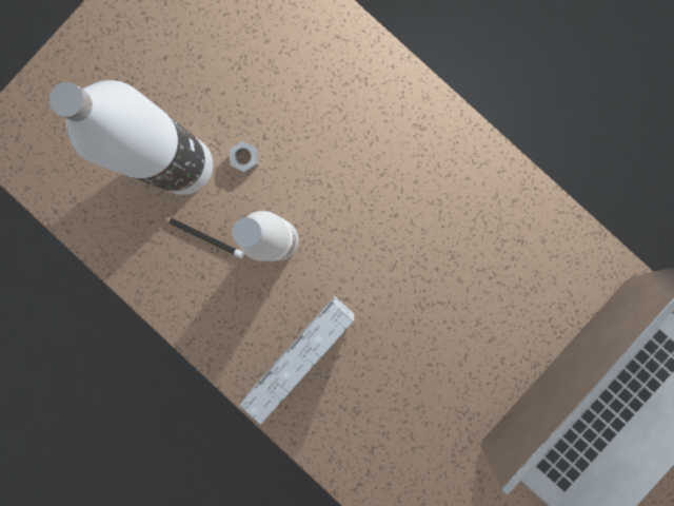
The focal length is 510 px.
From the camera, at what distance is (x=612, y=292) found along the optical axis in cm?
73.3

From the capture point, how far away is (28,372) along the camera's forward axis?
160.1cm

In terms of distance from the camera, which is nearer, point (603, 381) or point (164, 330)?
point (603, 381)

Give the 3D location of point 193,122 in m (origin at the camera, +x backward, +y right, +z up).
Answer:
(-0.750, -0.213, 0.193)

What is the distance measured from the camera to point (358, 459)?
2.426ft

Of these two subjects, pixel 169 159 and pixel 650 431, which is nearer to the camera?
pixel 169 159

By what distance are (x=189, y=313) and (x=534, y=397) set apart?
499 mm

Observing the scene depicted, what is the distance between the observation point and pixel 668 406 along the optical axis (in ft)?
2.356

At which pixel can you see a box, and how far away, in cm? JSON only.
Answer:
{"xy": [297, 359], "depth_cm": 66.0}

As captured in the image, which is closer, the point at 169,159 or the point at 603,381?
the point at 603,381

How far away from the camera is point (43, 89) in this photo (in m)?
0.755

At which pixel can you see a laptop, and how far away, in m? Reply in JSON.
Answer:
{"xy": [614, 424], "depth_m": 0.719}

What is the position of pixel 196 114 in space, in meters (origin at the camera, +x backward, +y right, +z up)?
(-0.750, -0.208, 0.205)

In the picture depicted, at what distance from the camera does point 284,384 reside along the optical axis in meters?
0.660

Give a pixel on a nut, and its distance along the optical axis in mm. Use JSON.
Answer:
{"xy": [240, 149], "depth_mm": 732}

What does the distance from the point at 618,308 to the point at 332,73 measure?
0.512 meters

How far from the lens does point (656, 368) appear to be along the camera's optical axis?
71.8 cm

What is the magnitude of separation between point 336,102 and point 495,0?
1.123 metres

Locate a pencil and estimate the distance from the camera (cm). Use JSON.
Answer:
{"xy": [204, 237], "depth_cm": 73.9}

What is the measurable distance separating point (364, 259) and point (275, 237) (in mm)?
199

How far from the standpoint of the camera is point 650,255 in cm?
156.0
